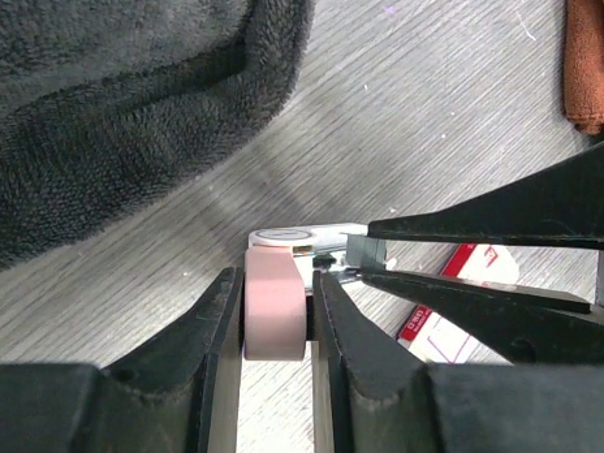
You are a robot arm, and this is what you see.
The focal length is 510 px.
Please determine whether the surface at <530, 103> is closer to the camera than the surface at <225, 357>.

No

What is the distance between the camera and the surface at <162, 384>? Answer in m. Use a full sentence.

The distance between the lens and the surface at <162, 384> is 0.067 metres.

Need depth of the surface at <391, 149> from the camera. Answer in m. Use a full sentence.

Seen from the camera, the surface at <391, 149> lies at a depth of 0.227 metres.

Determine whether the surface at <125, 254> or the surface at <544, 80> is closer to the camera. Use a full sentence.

The nearer to the camera, of the surface at <125, 254> and the surface at <544, 80>, is the surface at <125, 254>.

What distance separates the surface at <34, 300> from the camera? Answer in m. Use a full sentence.

The distance from the camera to the surface at <34, 300> is 0.160 metres.

